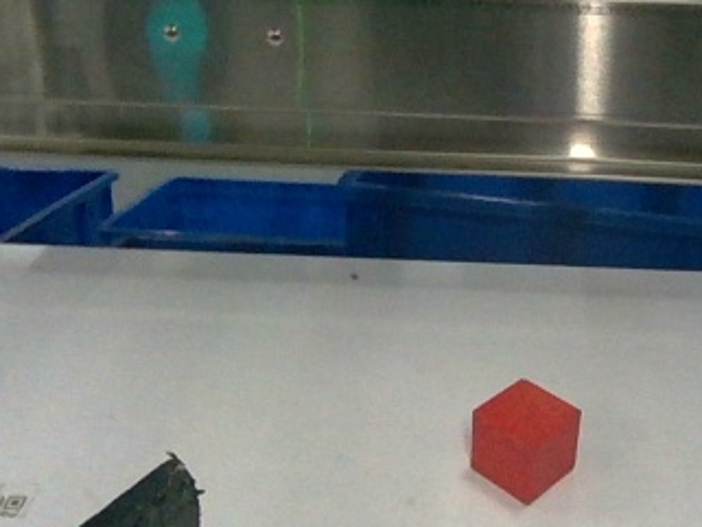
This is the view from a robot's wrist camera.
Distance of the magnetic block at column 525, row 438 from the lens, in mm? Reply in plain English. The range from the camera to the magnetic block at column 525, row 438 is 371 millimeters.
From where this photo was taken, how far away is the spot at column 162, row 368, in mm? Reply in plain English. The estimated depth of the spot at column 162, row 368 from the camera is 491 millimeters.
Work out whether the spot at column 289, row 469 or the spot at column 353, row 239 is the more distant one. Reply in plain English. Of the spot at column 289, row 469 and the spot at column 353, row 239, the camera is farther from the spot at column 353, row 239.
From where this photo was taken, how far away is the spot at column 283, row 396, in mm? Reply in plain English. In camera coordinates, the spot at column 283, row 396 has a depth of 462 millimeters.
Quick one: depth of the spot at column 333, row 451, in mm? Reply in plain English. The spot at column 333, row 451 sits 421 millimeters from the camera.
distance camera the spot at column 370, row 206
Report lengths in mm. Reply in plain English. From the look of it, the spot at column 370, row 206 is 848 millimeters from the camera.
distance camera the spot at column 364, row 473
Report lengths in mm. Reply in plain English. The camera's distance to the spot at column 364, row 473 comes out to 405 millimeters.
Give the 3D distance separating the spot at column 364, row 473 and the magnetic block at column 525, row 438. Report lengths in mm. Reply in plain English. A straight line from the spot at column 364, row 473 to the magnetic block at column 525, row 438 would be 80 millimeters long.
